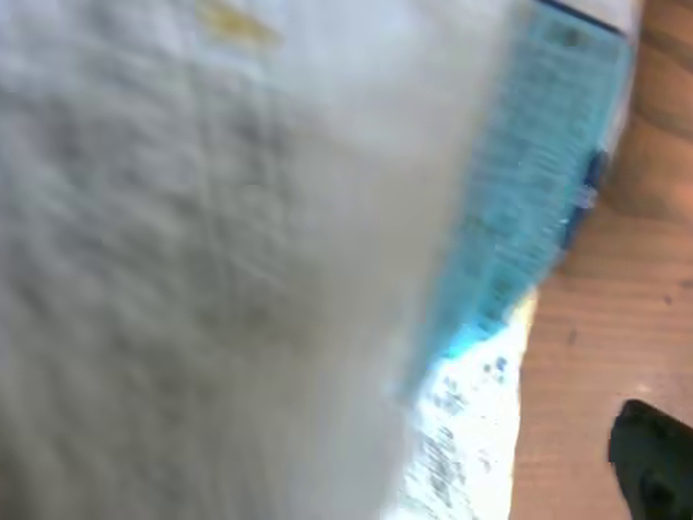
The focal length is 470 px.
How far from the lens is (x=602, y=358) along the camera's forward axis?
128 mm

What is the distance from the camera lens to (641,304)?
0.403ft

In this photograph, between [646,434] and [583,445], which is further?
[583,445]

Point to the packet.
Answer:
[207, 217]

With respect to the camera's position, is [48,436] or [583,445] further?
[583,445]

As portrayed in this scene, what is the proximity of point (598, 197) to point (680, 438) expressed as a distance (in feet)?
0.18

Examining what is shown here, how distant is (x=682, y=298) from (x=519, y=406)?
0.06 m

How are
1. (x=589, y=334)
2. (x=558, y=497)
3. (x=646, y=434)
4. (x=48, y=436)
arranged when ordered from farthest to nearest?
(x=558, y=497), (x=589, y=334), (x=48, y=436), (x=646, y=434)

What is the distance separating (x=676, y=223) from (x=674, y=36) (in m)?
0.05

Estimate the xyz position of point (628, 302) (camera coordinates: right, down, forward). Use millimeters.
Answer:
(77, 12, 122)

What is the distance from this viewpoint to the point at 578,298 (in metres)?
0.12

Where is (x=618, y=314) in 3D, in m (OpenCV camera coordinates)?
(0.075, 0.015, 0.123)

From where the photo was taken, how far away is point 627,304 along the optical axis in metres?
0.12

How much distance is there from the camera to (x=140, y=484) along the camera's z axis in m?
0.11

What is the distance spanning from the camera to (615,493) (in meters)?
0.16

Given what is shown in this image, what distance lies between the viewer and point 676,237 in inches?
4.57

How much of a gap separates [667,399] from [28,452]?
0.573 feet

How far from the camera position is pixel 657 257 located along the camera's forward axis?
11.7 cm
